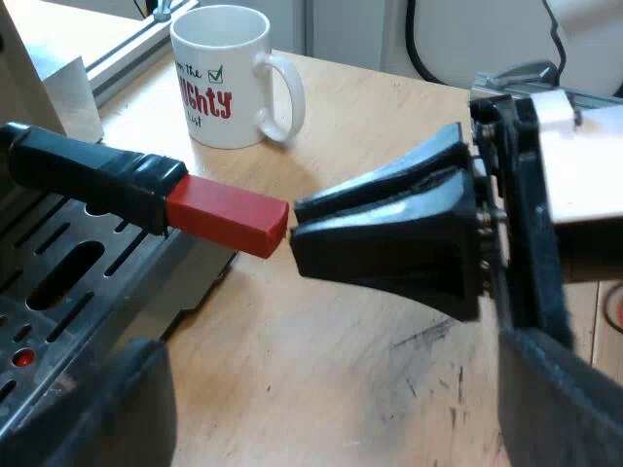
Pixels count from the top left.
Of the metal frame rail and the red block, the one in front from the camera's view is the red block.
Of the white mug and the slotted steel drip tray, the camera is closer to the slotted steel drip tray.
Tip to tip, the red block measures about 49 mm.
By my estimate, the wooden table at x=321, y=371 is 359 mm from the camera.
